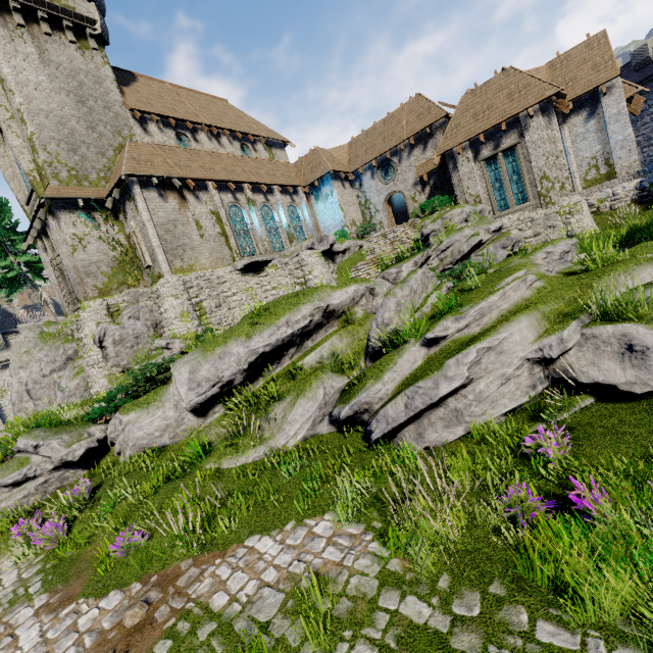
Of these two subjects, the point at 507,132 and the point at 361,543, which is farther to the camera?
the point at 507,132

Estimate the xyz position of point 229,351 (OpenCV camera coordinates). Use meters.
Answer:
(-2.92, 0.75, 9.78)

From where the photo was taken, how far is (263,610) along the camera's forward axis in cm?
430

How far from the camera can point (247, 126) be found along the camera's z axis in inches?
1177

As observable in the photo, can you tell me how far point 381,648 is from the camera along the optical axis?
3428 millimetres

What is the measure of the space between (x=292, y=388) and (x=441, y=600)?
20.4 ft

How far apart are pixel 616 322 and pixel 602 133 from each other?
21271 millimetres

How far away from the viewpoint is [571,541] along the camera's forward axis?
3592mm

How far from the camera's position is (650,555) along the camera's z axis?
318 cm

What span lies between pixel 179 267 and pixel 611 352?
64.7ft

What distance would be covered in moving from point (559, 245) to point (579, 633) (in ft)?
27.8

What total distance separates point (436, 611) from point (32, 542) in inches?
342

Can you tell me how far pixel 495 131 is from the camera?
1986 cm

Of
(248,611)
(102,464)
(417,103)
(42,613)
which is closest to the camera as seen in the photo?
(248,611)

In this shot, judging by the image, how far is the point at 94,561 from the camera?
6.56 metres

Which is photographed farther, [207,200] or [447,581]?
[207,200]

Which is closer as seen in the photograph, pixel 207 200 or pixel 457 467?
pixel 457 467

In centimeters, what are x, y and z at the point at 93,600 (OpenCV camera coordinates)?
(-394, 462, 551)

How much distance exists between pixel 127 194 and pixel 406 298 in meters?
18.1

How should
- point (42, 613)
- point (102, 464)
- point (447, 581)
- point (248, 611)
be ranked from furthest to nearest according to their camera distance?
point (102, 464) > point (42, 613) > point (248, 611) > point (447, 581)

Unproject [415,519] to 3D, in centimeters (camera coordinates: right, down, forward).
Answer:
(127, 275, 464)

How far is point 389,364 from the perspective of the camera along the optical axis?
24.4 feet

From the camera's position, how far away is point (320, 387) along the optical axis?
28.9 ft
